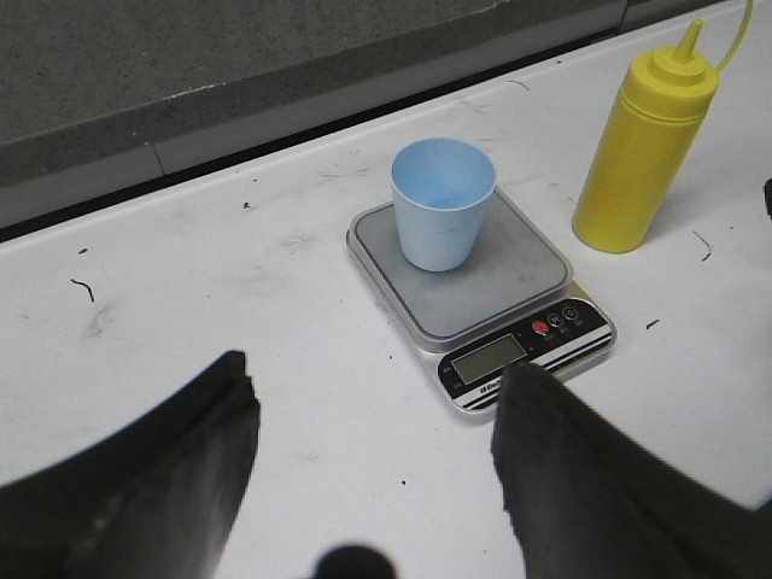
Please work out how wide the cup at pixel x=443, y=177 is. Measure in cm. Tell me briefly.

Best guess: 6.3 centimetres.

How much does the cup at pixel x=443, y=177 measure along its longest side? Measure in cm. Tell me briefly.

I make the cup at pixel x=443, y=177 about 10.0 centimetres.

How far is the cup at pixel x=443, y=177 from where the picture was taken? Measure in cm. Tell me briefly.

Estimated at 45.3 centimetres.

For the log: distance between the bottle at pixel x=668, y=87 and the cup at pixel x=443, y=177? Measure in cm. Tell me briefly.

About 16.5 centimetres apart.

